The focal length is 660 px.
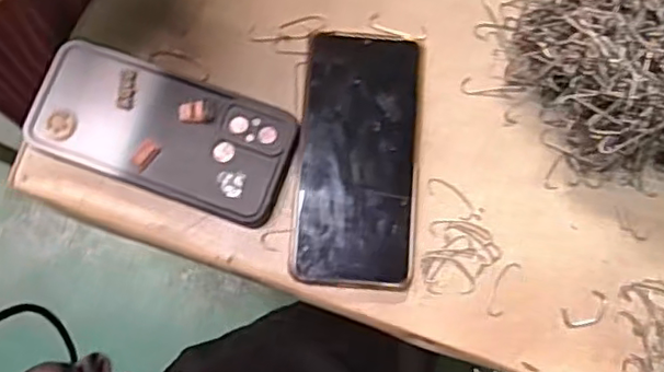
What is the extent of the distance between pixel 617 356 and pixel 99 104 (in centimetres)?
37.1

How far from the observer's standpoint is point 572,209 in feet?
1.41

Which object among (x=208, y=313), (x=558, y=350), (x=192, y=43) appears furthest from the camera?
(x=208, y=313)

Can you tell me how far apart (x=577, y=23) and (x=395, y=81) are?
11.8cm

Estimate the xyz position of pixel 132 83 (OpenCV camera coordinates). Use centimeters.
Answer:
(-13.3, -6.8, 43.7)

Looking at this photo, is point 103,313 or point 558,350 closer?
point 558,350

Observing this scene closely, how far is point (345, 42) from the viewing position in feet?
1.44

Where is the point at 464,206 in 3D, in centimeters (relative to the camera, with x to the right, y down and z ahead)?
(8.7, 1.3, 43.2)

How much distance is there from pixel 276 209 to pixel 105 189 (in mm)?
113

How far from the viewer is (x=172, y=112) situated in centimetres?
43.3

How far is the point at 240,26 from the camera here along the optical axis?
45.7 cm

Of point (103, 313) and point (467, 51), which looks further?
point (103, 313)

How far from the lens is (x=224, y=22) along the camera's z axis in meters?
0.46

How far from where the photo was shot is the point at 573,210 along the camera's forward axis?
1.411 feet

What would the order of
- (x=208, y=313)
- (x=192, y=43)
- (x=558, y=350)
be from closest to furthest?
(x=558, y=350)
(x=192, y=43)
(x=208, y=313)

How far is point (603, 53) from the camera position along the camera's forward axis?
1.307ft

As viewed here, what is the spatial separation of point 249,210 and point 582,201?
217 millimetres

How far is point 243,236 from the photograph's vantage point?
0.43 metres

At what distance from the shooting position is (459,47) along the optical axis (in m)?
0.45

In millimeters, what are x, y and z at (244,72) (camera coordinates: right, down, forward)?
(-60, -78, 454)

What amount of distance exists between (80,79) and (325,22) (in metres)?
0.17

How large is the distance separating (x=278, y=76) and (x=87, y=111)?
0.423 ft

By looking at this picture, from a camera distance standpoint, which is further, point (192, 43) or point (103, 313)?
point (103, 313)
